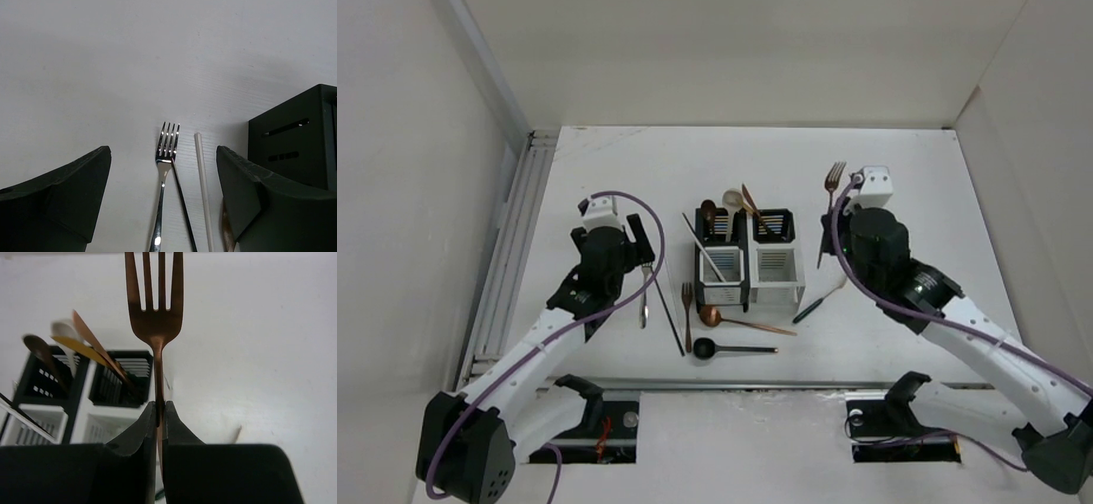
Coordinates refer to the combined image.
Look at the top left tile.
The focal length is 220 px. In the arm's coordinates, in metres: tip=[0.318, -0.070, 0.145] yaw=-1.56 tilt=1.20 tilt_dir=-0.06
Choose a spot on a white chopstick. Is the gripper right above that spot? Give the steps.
White chopstick: at (203, 191)
Going straight down, the gripper lands at: (147, 170)
Gap right in the picture ≈ 0.074 m
Gap up in the picture ≈ -0.025 m
Picture right, in the arm's axes = (cos(yaw), sin(yaw)) = (cos(-1.56), sin(-1.56)) = (0.011, -1.000)
Picture up, in the arm's axes = (-sin(yaw), cos(yaw)) = (1.000, 0.011)
Move = gap right × picture right + gap up × picture up = 0.074 × (0.011, -1.000) + (-0.025) × (1.000, 0.011) = (-0.024, -0.074) m
Target = tip + move = (0.318, -0.070) + (-0.024, -0.074) = (0.294, -0.144) m
Length of the move = √((-0.024)² + (-0.074)²) = 0.078 m
Lined up (within 0.02 m)? 0.078 ≥ 0.02, so no
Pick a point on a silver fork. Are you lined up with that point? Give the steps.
Silver fork: at (163, 180)
Going straight down, the gripper lands at: (147, 170)
Gap right in the picture ≈ 0.021 m
Gap up in the picture ≈ -0.011 m
Picture right, in the arm's axes = (cos(yaw), sin(yaw)) = (cos(-1.56), sin(-1.56)) = (0.011, -1.000)
Picture up, in the arm's axes = (-sin(yaw), cos(yaw)) = (1.000, 0.011)
Move = gap right × picture right + gap up × picture up = 0.021 × (0.011, -1.000) + (-0.011) × (1.000, 0.011) = (-0.011, -0.021) m
Target = tip + move = (0.318, -0.070) + (-0.011, -0.021) = (0.307, -0.091) m
Length of the move = √((-0.011)² + (-0.021)²) = 0.024 m
Lined up (within 0.02 m)? 0.024 ≥ 0.02, so no
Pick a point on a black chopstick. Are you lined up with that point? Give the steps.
Black chopstick: at (185, 213)
Going straight down, the gripper lands at: (147, 170)
Gap right in the picture ≈ 0.049 m
Gap up in the picture ≈ -0.052 m
Picture right, in the arm's axes = (cos(yaw), sin(yaw)) = (cos(-1.56), sin(-1.56)) = (0.011, -1.000)
Picture up, in the arm's axes = (-sin(yaw), cos(yaw)) = (1.000, 0.011)
Move = gap right × picture right + gap up × picture up = 0.049 × (0.011, -1.000) + (-0.052) × (1.000, 0.011) = (-0.051, -0.050) m
Target = tip + move = (0.318, -0.070) + (-0.051, -0.050) = (0.267, -0.120) m
Length of the move = √((-0.051)² + (-0.050)²) = 0.071 m
Lined up (within 0.02 m)? 0.071 ≥ 0.02, so no
